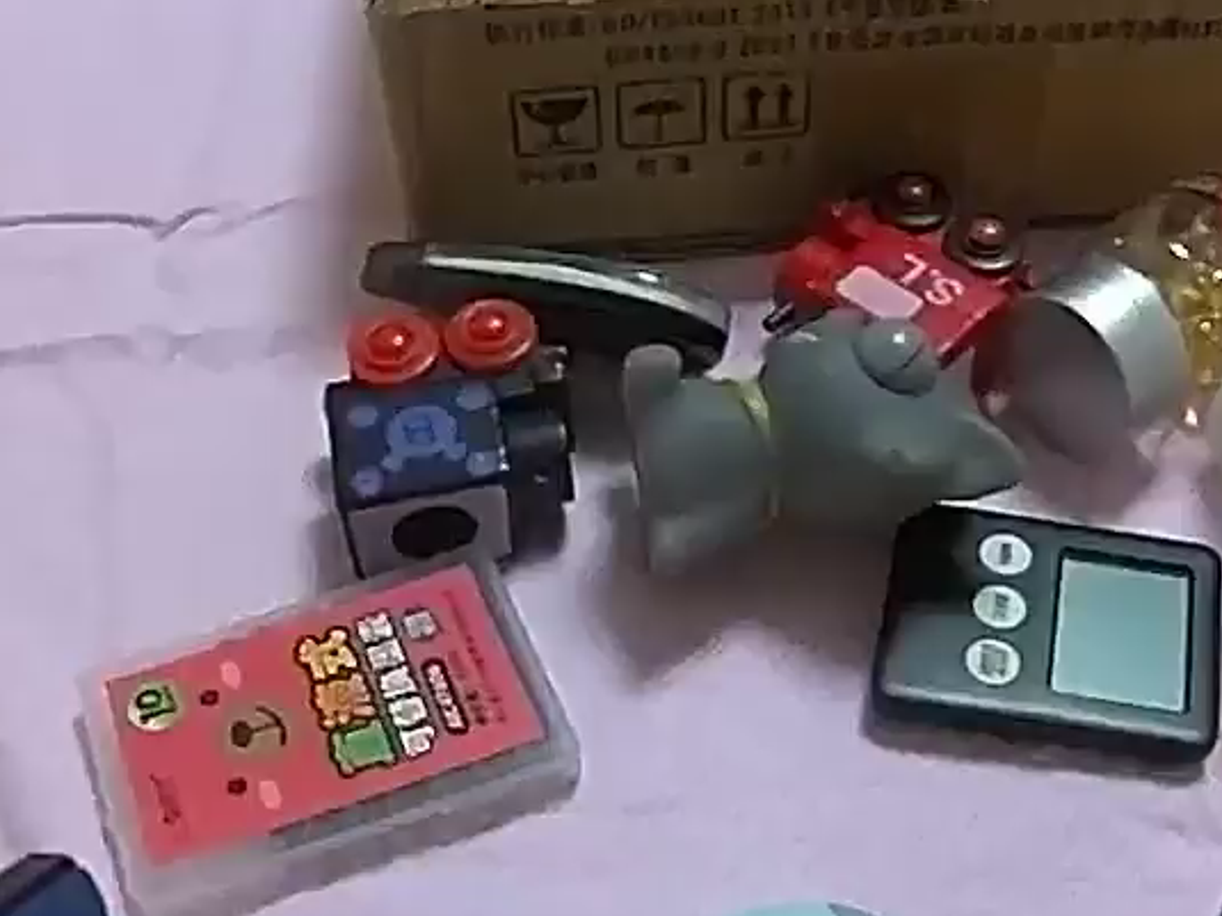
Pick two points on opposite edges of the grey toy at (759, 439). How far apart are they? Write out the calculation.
Physical size ≈ 6.5 cm
Endpoints: (636, 463), (970, 398)
Size in the image = √((970 − 636)² + (463 − 398)²) = 340 px
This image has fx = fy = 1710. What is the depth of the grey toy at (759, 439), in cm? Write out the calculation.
Depth = focal length × physical size / size in the image = 1710 × 6.5 / 340 = 32.7 cm
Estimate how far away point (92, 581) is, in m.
0.347
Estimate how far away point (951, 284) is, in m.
0.366
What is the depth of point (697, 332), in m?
0.359
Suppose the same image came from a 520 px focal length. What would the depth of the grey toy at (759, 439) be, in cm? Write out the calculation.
Depth = focal length × physical size / size in the image = 520 × 6.5 / 340 = 9.9 cm
